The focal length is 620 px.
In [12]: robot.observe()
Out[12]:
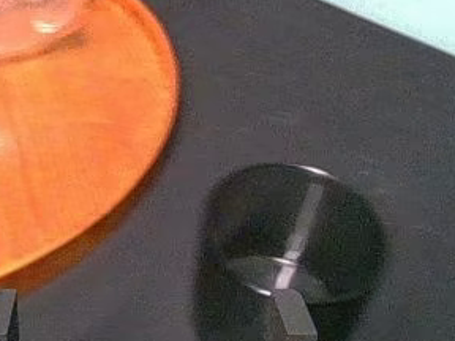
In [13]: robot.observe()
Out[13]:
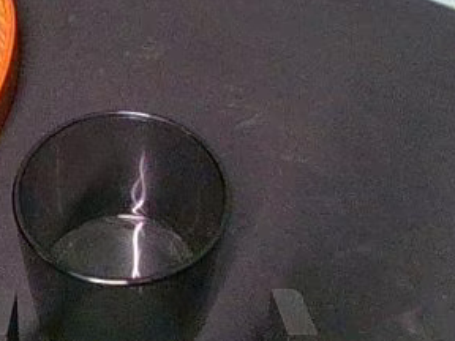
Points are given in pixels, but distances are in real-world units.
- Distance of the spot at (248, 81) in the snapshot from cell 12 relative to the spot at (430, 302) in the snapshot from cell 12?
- The direct distance between the spot at (430, 302) in the snapshot from cell 12 and the spot at (248, 81) in the snapshot from cell 12 works out to 6.5 in.
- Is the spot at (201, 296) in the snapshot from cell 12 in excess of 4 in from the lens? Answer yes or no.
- yes
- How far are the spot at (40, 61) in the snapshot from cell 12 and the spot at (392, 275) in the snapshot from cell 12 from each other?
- Taking depth into account, the spot at (40, 61) in the snapshot from cell 12 and the spot at (392, 275) in the snapshot from cell 12 are 9.1 in apart.
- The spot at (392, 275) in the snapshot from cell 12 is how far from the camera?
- The camera is separated from the spot at (392, 275) in the snapshot from cell 12 by 11.5 in.
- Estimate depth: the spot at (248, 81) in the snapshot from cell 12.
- Measured from the camera, the spot at (248, 81) in the snapshot from cell 12 is 15.1 in away.
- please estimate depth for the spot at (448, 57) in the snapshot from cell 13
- The z-distance from the camera to the spot at (448, 57) in the snapshot from cell 13 is 13.1 in.
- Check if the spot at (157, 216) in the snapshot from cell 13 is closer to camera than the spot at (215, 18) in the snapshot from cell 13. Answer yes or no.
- yes
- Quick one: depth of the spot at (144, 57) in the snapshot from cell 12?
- Looking through the camera, the spot at (144, 57) in the snapshot from cell 12 is about 15.0 in away.
